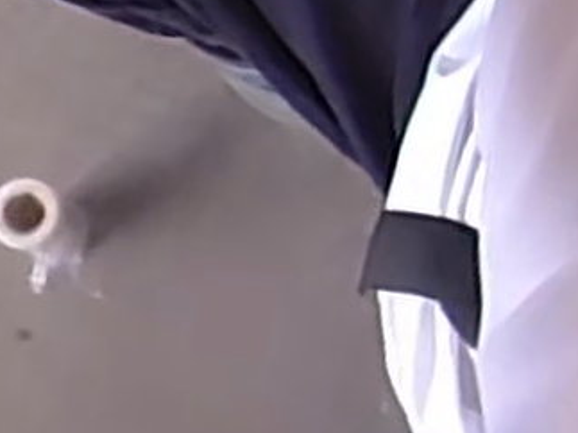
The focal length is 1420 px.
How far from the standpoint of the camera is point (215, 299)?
91.4 centimetres

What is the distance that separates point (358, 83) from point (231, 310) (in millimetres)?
363

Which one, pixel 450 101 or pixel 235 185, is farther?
pixel 235 185

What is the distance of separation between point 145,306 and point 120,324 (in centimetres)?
2.0

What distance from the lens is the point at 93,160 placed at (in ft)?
2.992

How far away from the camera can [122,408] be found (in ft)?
3.040

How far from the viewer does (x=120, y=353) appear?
0.925 metres

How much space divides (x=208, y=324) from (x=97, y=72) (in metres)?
0.181

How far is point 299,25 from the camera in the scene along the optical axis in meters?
0.557

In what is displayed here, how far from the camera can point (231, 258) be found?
0.907m

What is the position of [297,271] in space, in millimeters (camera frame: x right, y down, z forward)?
(6, 34, 902)

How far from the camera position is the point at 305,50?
56.5cm

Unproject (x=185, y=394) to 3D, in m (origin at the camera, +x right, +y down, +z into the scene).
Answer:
(-0.066, 0.113, 0.922)

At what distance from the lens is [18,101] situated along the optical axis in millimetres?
929

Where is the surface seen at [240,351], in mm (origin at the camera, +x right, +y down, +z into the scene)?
(-31, 86, 916)

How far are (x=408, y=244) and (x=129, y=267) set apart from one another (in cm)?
42.5

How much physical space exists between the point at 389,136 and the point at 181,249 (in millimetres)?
345

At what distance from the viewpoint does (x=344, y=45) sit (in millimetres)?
563

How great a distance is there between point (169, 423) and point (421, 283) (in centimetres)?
44.9
